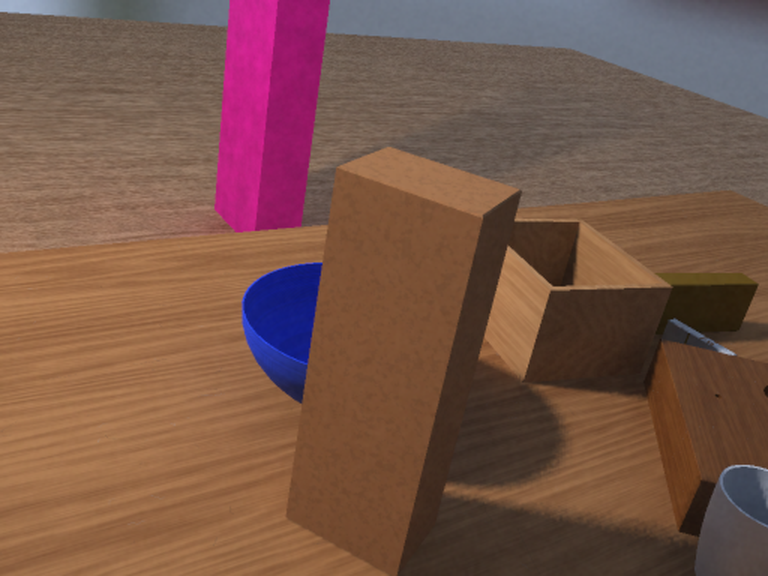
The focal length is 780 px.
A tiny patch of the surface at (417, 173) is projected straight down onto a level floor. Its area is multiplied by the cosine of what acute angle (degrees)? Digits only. 0
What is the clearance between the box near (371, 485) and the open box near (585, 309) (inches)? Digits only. 6.6
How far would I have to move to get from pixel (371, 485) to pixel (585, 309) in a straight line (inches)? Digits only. 9.5
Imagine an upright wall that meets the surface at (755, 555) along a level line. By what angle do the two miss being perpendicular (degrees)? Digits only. 86
